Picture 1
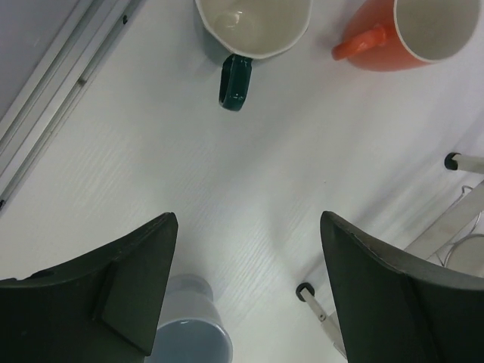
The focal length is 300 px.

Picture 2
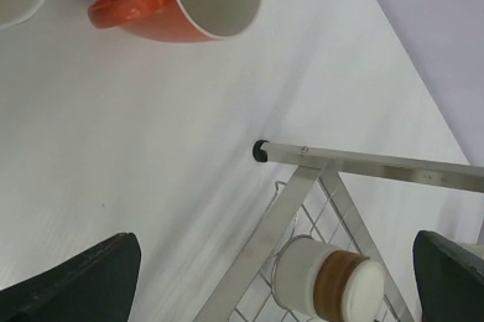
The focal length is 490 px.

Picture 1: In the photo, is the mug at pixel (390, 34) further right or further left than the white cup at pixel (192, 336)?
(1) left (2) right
2

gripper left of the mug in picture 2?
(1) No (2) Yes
2

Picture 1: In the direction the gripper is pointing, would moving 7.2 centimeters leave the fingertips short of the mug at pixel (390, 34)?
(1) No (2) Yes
2

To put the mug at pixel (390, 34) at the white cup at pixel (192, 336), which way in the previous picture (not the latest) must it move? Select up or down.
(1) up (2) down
2

